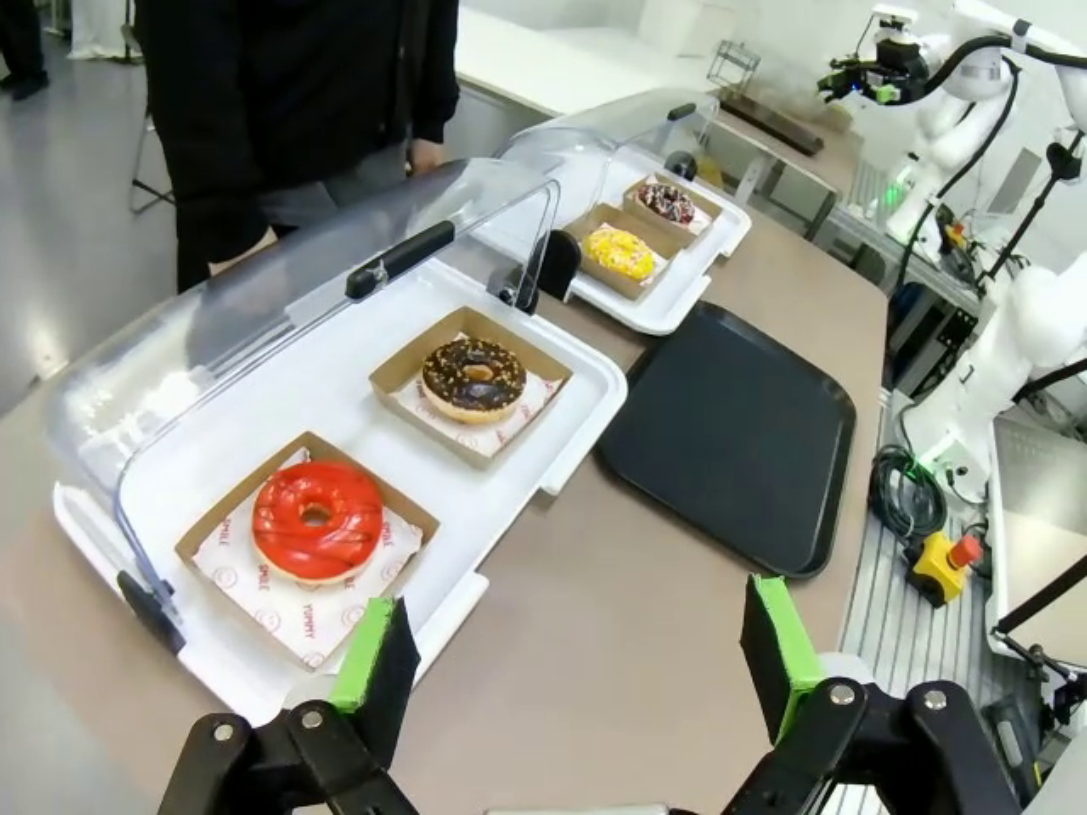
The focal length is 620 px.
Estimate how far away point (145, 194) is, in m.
1.945
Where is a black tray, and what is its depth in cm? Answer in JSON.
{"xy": [731, 432], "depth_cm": 63.6}
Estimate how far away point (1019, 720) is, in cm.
57.8
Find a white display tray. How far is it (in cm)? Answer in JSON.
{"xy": [311, 386], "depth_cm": 52.2}
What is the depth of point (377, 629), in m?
0.119
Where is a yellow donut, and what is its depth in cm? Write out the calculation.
Location: (613, 247)
Edge pixels: (586, 238), (652, 264)
Span in the image = sqrt((652 - 586)^2 + (264 - 238)^2) = 71 px
Actual span ≈ 9.0 cm
Depth = focal length * actual span / span in the image = 620 * 9.0 / 71 = 78.6 cm
